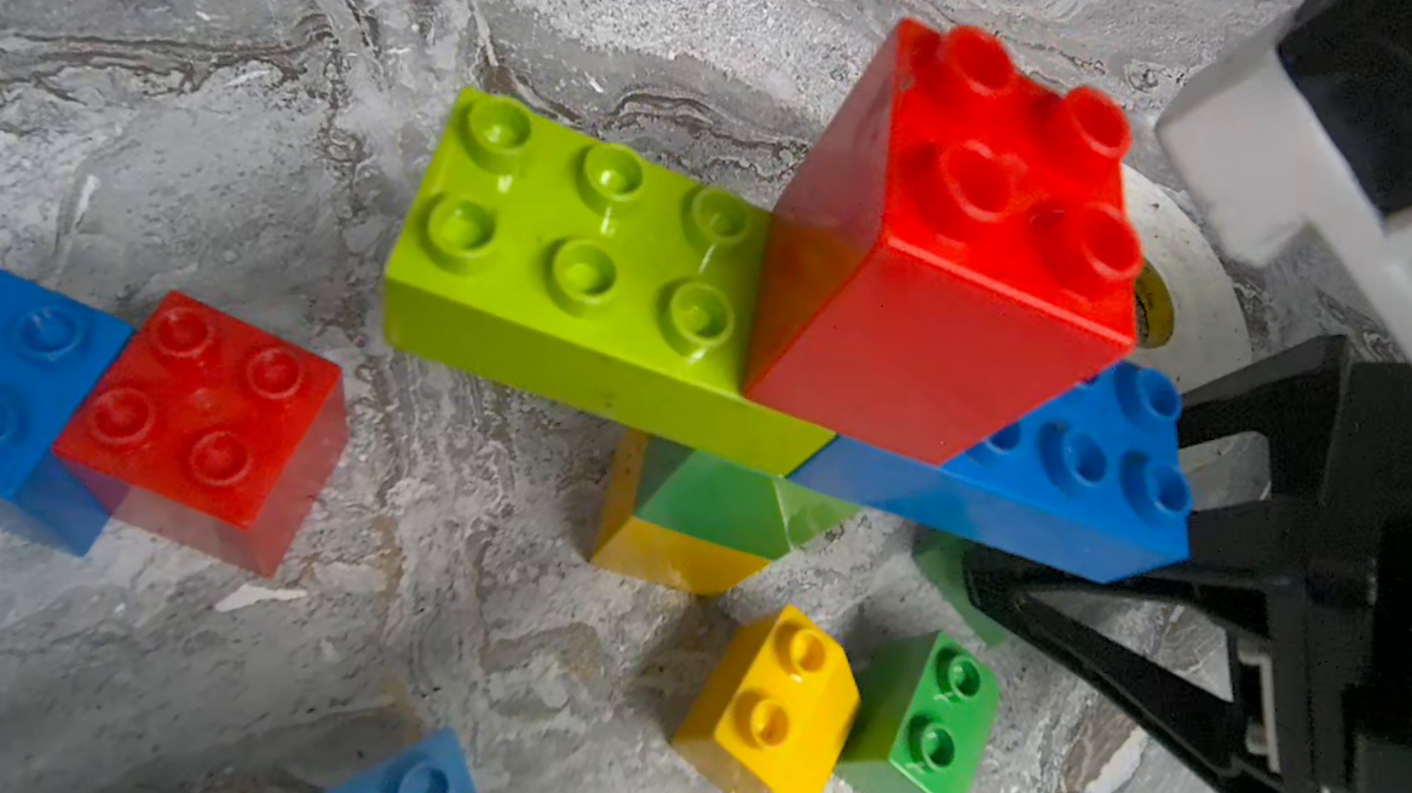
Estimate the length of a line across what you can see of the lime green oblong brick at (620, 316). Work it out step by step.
Actual span ~ 3.5 cm
Edge pixels: (588, 411), (671, 171)
Span in pixels = sqrt((671 - 588)**2 + (411 - 171)**2) = 254 px
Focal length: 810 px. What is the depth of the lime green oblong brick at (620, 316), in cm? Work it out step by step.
Distance = focal length * actual span / span in pixels = 810 * 3.5 / 254 = 11.2 cm
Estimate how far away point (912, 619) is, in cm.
22.0
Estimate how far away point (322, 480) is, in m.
0.17
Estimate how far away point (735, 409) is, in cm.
11.5
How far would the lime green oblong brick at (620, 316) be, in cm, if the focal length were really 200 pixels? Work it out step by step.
Distance = focal length * actual span / span in pixels = 200 * 3.5 / 254 = 2.8 cm
